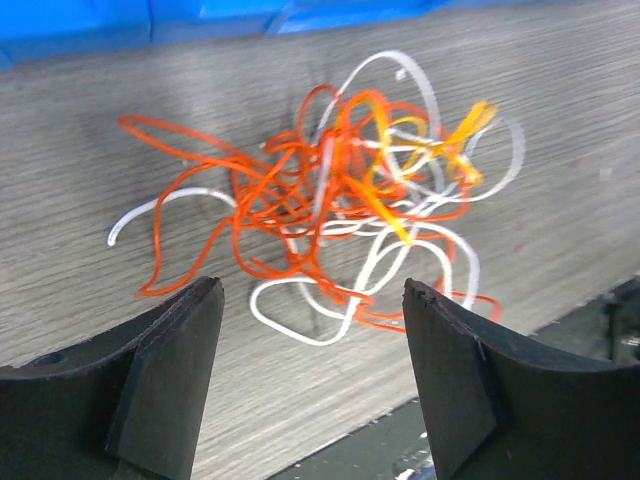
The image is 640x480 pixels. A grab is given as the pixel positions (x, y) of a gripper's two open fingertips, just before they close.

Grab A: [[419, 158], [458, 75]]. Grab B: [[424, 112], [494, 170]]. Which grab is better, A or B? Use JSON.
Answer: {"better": "B", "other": "slips"}

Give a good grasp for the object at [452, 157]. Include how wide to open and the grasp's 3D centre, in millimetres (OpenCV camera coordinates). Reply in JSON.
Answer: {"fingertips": [[445, 65], [465, 214]], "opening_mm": 82, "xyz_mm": [74, -53, 213]}

